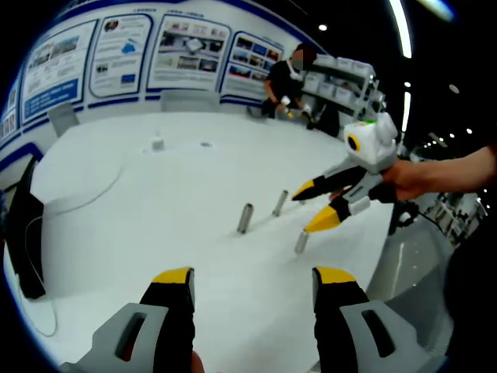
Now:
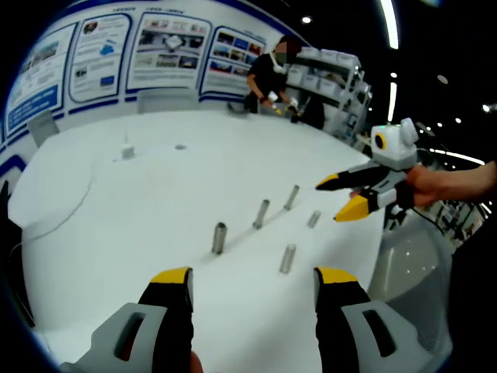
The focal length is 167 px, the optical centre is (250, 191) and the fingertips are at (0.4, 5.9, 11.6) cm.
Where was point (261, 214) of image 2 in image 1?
[279, 204]
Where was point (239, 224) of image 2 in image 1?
[262, 209]
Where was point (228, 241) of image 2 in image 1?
[252, 223]
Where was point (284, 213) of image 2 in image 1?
[299, 206]
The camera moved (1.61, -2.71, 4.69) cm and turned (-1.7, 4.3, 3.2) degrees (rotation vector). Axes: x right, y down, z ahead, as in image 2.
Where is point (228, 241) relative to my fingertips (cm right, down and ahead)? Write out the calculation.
Match in image 1: (252, 223)
Lens distortion: small
With the camera's turn undone = (252, 223) rotated by (1.7, -4.3, -3.2) degrees = (241, 218)
Shift in y = 218 − 241 = -23 px
Pixels from centre = 218 − 191 = 27 px
Depth = (focal length × move down − pixels from centre × move ahead) / shift = (167 × (-2.71) − 27 × 4.69) / (-23) = (-452.57 − 126.63) / (-23) = -579.2 / (-23) = 25.2 cm
Right of the camera ≈ -3.4 cm
Down from the camera ≈ 7.8 cm
From the fingertips = (right, down, depth) − fingertips = (-3.4, 7.8, 25.2) − (0.4, 5.9, 11.6) = (-3.8, 1.9, 13.6) cm
Between the fingers? no
